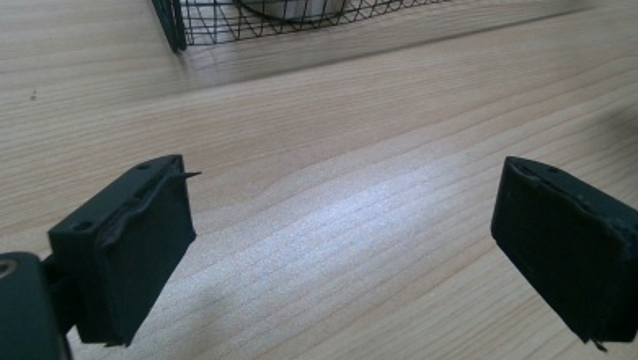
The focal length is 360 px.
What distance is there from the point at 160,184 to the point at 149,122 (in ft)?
0.329

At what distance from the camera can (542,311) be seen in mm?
157

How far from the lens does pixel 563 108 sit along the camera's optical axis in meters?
0.234

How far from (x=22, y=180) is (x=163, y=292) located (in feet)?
0.256

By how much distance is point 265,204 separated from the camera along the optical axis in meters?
0.159

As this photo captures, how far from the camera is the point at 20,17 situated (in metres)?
0.190

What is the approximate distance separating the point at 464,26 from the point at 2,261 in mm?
289

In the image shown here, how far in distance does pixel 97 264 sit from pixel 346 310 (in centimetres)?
10.0

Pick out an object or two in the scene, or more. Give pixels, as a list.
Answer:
- black wire basket (221, 15)

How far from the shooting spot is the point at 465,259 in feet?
0.535

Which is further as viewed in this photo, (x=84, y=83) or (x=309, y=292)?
(x=84, y=83)

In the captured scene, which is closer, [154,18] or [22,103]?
[22,103]

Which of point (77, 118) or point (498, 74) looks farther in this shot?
point (498, 74)

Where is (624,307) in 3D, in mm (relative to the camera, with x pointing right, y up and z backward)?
(54, -22, -62)

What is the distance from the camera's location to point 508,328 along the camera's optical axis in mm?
150

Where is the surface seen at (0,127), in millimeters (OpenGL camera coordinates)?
(-141, 23, -156)

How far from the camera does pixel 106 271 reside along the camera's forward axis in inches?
2.59

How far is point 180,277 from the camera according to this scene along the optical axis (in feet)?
0.450
